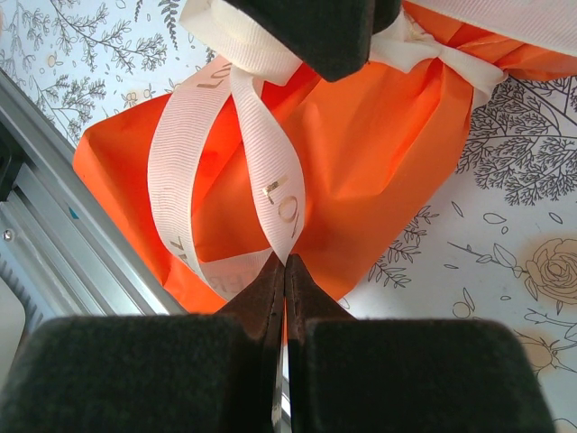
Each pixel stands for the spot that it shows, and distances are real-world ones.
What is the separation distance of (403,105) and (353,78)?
0.78 inches

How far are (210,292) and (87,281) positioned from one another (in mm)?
163

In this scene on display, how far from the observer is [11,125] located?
1.008ft

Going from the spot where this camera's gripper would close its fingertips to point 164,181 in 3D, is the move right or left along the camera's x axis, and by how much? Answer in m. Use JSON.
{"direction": "left", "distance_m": 0.041}

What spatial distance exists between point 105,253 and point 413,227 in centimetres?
22.0

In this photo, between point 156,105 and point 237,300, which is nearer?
point 237,300

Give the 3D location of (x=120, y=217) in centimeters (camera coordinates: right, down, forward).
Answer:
(-7.7, 0.1, 16.0)

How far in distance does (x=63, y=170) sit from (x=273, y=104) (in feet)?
0.782

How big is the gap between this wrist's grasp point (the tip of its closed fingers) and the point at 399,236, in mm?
60

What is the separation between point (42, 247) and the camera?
11.59 inches

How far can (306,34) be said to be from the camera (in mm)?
78

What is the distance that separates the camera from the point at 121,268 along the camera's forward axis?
25.7cm

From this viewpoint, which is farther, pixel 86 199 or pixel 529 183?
pixel 86 199

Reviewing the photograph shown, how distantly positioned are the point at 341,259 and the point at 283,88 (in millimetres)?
73

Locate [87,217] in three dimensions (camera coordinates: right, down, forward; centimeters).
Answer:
(-15.6, 0.2, 27.1)

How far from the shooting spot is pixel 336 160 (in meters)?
0.122

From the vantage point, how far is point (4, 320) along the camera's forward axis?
0.291 m

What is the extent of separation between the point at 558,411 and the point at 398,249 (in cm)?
9.2

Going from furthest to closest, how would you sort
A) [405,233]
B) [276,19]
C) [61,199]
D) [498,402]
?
[61,199]
[405,233]
[276,19]
[498,402]

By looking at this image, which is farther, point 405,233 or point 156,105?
point 405,233

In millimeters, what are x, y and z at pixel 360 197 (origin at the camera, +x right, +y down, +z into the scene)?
(25, -6, 126)

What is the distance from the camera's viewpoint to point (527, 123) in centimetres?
14.8

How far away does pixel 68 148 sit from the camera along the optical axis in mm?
276

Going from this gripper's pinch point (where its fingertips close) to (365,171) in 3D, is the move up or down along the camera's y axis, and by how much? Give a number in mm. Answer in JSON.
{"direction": "up", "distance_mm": 34}

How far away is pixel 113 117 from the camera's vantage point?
0.145 meters

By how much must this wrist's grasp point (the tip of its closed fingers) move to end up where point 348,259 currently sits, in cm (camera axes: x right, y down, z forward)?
(2.7, 0.0, 0.3)

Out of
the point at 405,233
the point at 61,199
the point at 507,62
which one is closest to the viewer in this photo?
the point at 507,62
